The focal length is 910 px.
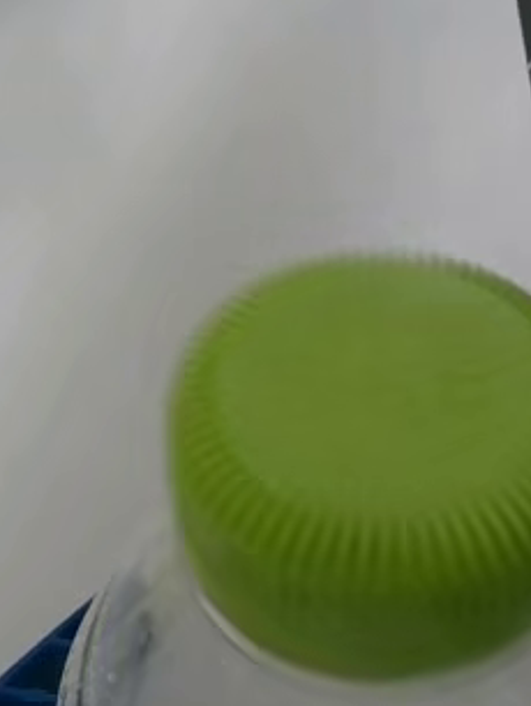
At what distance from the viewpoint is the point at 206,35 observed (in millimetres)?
520

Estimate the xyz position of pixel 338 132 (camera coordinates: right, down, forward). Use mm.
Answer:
(37, -111, 452)

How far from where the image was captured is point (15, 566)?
29.0 cm

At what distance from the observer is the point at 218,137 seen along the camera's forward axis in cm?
45.0

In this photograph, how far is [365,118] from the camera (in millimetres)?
461

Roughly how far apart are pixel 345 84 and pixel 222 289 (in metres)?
0.17

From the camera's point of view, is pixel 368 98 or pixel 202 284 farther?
pixel 368 98

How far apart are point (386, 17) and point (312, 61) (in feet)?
0.23

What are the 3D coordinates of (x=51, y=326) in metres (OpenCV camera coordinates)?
(-0.082, -0.011, 0.363)

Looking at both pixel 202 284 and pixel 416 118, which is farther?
pixel 416 118

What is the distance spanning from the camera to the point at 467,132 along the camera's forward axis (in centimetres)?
45.2

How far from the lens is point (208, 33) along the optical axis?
0.52m

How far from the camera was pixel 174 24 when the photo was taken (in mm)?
531

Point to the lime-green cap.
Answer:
[391, 457]

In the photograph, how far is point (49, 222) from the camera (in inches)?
15.99

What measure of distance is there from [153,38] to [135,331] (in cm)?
23.2

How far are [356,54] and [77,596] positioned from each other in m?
0.35
